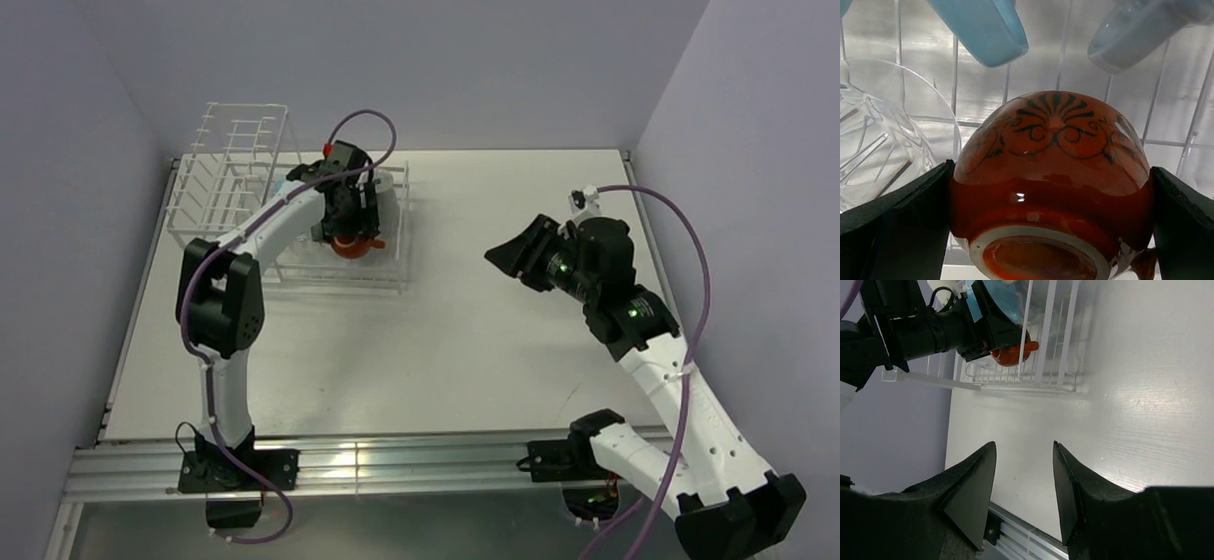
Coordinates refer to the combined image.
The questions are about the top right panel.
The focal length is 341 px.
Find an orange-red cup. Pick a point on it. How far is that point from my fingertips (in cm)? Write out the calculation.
Where the fingertips would meet: pixel (1055, 172), depth ≈ 14.9 cm
Orange-red cup: pixel (1053, 183), depth ≈ 10.3 cm
Ahead = object depth - fingertip depth = 10.3 - 14.9 = -4.6 cm
Right of the fingertips ≈ 0.1 cm
Down from the fingertips ≈ -0.2 cm
Straight-line distance = √(ahead² + right² + down²) = √((-4.6)² + 0.1² + (-0.2)²) = 4.6 cm
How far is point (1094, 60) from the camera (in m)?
0.138
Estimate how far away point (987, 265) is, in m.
0.121
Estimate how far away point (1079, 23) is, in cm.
20.5
